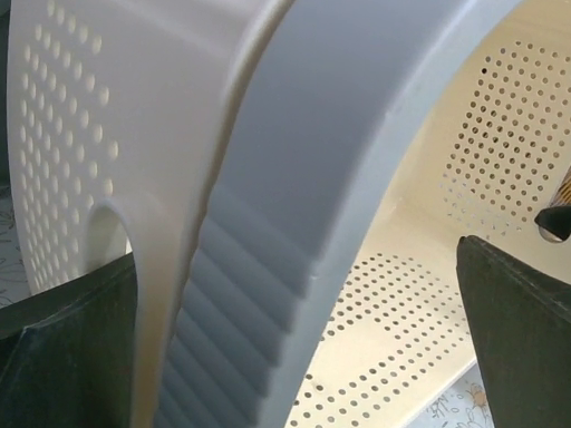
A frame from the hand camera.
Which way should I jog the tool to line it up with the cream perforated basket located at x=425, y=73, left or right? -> Right, I think.
